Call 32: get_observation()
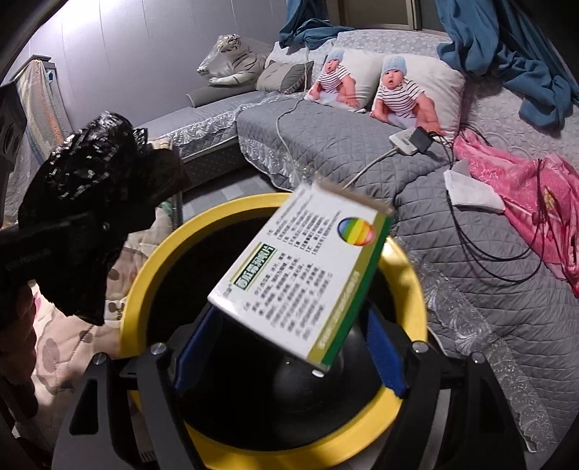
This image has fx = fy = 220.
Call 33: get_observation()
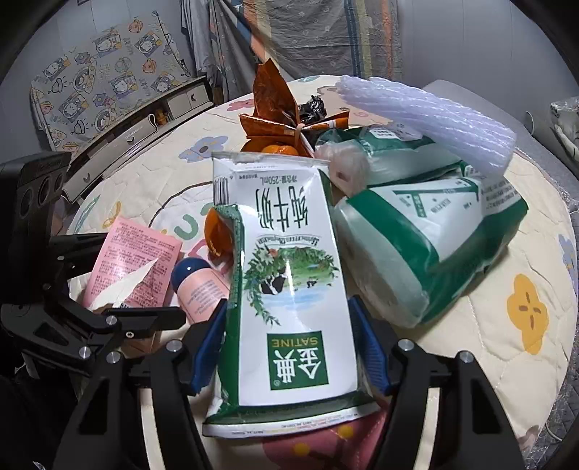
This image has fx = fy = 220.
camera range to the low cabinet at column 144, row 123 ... 160.6 centimeters.
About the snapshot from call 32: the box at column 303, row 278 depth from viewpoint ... 10.3 centimeters.
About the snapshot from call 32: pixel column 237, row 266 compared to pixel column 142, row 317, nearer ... Pixel column 237, row 266.
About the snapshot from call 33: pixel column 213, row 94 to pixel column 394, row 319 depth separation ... 186.3 centimeters.
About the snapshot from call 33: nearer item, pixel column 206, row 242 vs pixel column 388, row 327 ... Pixel column 388, row 327.
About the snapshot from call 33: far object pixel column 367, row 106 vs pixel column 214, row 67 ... Pixel column 214, row 67.
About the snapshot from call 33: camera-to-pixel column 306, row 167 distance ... 13.5 centimeters.
